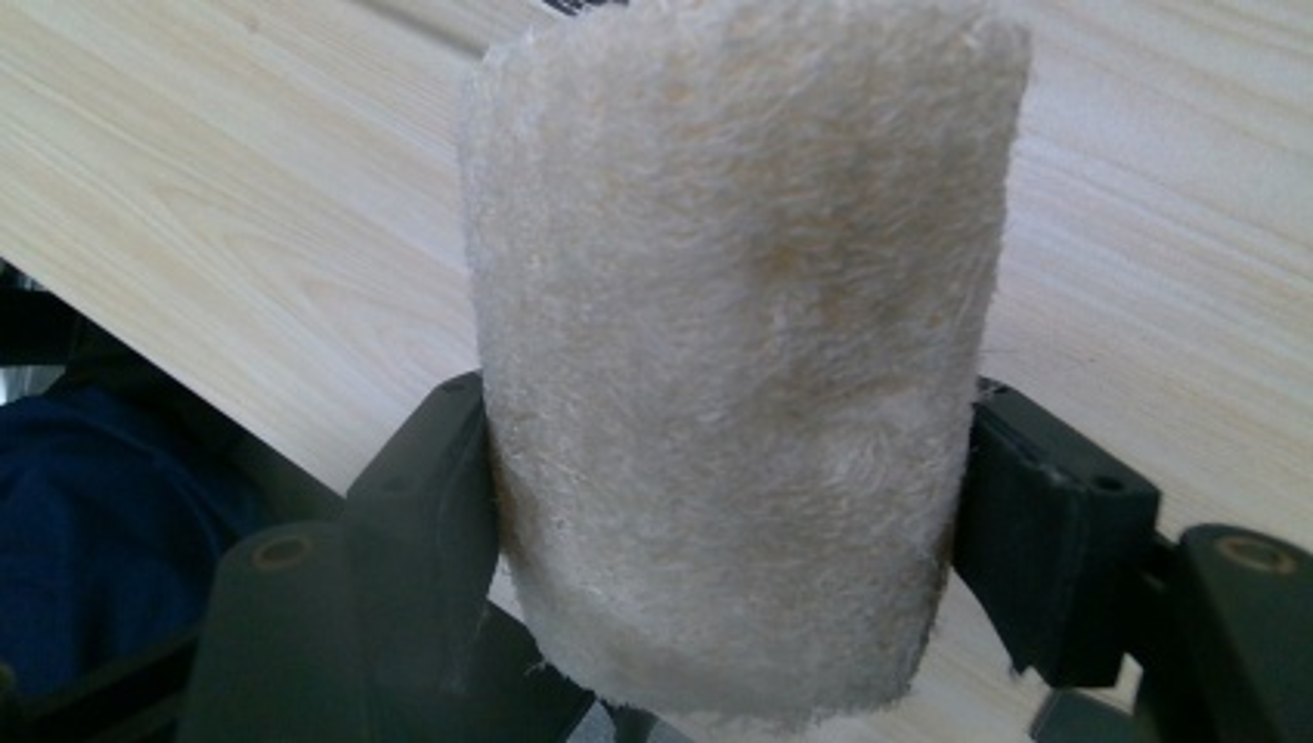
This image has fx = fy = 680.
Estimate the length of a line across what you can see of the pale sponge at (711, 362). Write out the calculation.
Physical span ≈ 5.2 cm
Endpoints: (484, 362), (977, 362)
Span in pixels = 977 - 484 = 493 px
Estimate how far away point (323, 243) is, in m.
0.26
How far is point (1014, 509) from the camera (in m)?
0.08
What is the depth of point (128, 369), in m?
0.38
